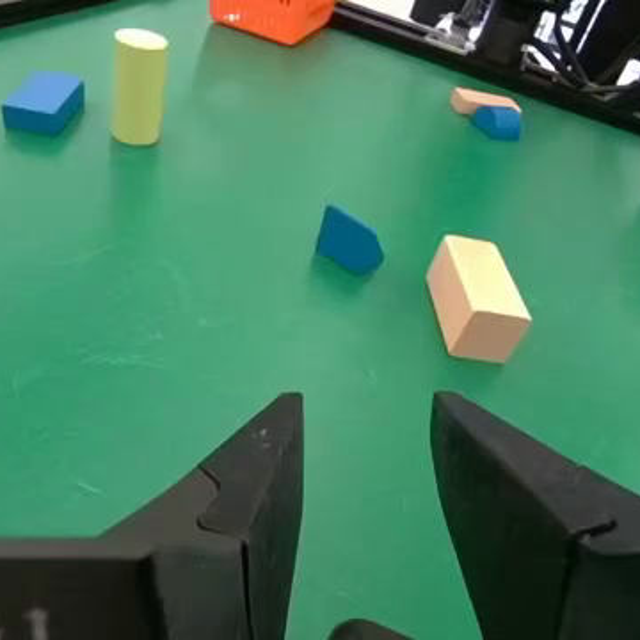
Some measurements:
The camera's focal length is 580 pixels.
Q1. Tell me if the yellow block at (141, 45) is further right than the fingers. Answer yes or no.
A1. no

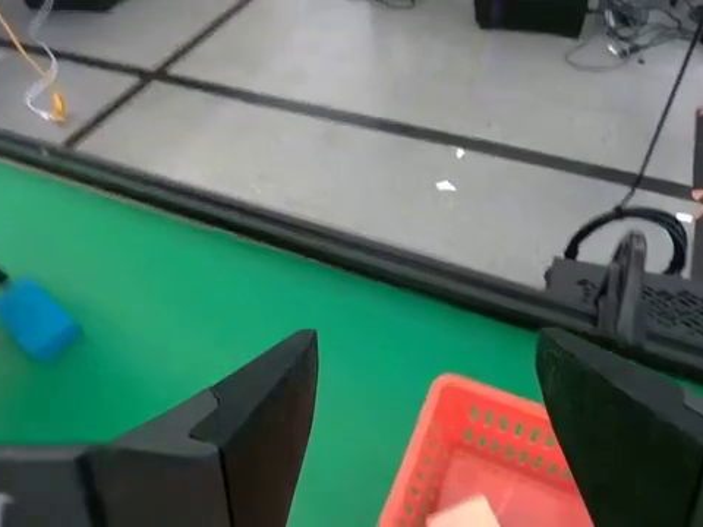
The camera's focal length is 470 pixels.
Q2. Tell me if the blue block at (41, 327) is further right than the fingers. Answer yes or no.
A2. no

